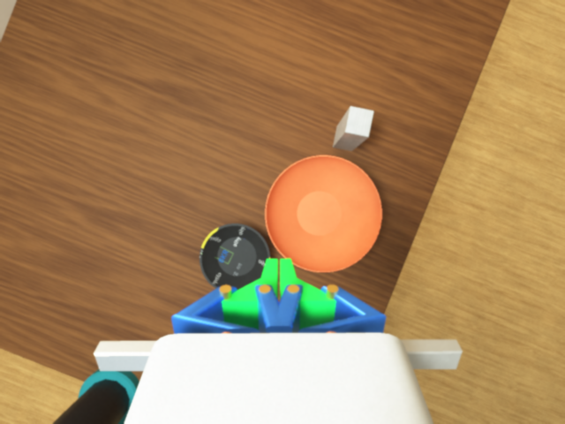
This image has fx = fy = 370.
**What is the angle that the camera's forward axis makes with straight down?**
1 deg

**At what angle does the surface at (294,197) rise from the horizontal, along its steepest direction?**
38 deg

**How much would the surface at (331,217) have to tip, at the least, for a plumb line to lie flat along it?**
90 deg

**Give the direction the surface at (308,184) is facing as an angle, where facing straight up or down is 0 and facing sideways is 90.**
39 deg

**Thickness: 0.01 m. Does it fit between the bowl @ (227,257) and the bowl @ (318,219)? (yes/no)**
Yes

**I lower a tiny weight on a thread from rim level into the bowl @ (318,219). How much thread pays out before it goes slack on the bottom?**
0.06 m

